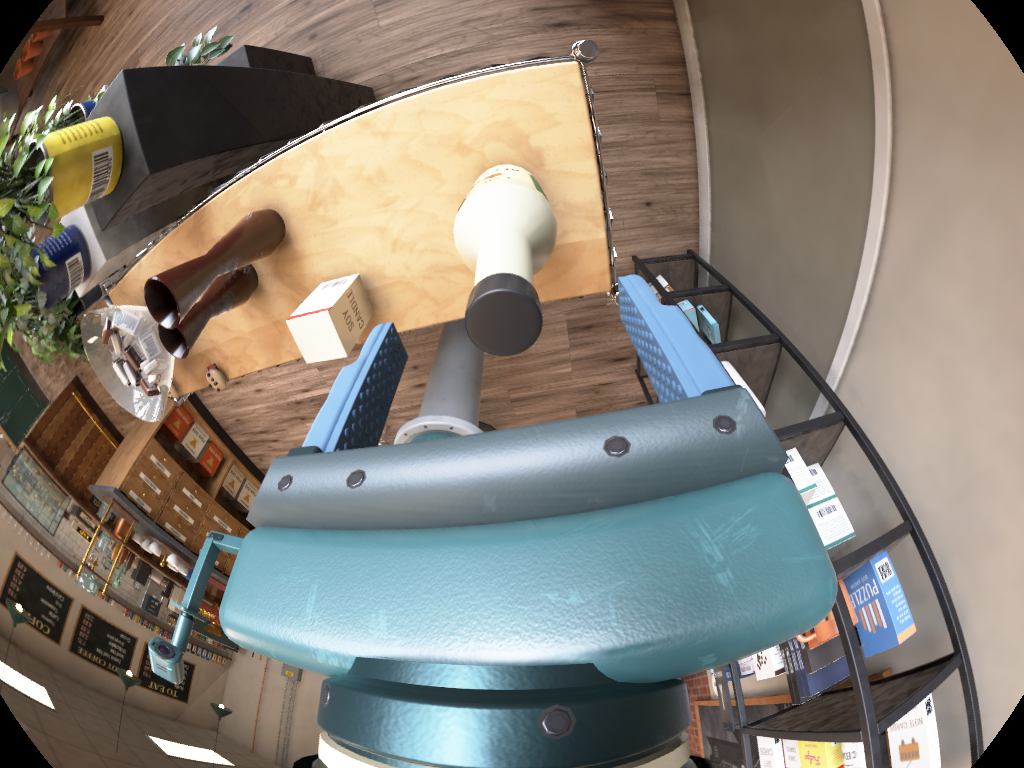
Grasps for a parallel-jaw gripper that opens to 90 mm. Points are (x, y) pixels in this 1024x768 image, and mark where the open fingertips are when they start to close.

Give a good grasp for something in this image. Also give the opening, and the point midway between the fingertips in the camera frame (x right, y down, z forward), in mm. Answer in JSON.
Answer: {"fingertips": [[165, 254], [200, 318]], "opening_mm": 75, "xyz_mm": [-307, -90, 228]}

